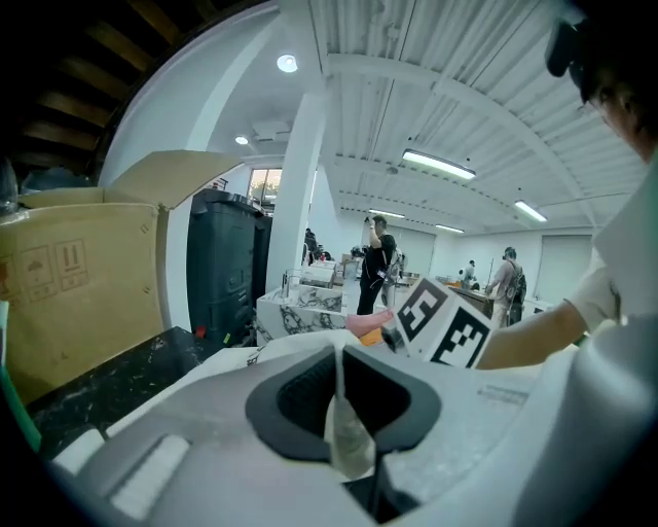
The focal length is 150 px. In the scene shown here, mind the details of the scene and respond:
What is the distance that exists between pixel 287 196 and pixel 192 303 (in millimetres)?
988

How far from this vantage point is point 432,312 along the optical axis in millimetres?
111

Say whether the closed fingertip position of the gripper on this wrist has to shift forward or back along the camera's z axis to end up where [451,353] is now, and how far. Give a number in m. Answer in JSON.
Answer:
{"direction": "back", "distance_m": 0.019}

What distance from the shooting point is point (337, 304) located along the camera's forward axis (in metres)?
1.111

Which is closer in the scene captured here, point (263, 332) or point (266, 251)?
point (263, 332)

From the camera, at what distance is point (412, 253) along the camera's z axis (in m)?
4.795

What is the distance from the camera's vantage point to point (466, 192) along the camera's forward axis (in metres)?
2.516

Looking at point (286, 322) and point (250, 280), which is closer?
point (286, 322)

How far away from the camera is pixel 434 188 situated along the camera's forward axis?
2.785 m

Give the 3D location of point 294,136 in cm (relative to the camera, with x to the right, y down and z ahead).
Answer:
(-33.6, -115.4, 109.8)

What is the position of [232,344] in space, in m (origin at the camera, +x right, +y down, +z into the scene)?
(-0.620, 0.472, 0.809)

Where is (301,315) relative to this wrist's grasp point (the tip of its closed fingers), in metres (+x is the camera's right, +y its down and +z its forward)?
(-0.153, 0.167, 0.588)

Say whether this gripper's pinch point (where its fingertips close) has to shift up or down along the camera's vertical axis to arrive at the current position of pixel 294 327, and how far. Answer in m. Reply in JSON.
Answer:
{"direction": "down", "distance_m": 0.233}

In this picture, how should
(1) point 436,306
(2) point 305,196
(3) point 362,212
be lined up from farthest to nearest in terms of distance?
(3) point 362,212 > (2) point 305,196 > (1) point 436,306

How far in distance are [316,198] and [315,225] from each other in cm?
93.6

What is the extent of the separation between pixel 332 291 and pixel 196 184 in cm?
97.8

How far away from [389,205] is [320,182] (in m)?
2.331

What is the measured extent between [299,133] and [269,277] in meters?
1.286

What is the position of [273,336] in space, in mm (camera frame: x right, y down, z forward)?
(-297, 343, 720)

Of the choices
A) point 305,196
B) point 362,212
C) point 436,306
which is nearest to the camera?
point 436,306

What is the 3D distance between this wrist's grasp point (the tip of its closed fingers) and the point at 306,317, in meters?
0.626

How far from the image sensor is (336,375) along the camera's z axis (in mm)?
98

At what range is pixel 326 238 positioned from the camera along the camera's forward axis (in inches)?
196.93

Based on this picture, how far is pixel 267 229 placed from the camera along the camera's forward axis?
4.278ft

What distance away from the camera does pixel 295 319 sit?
0.702 meters

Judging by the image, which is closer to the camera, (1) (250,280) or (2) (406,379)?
(2) (406,379)

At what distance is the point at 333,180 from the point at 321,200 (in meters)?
1.665
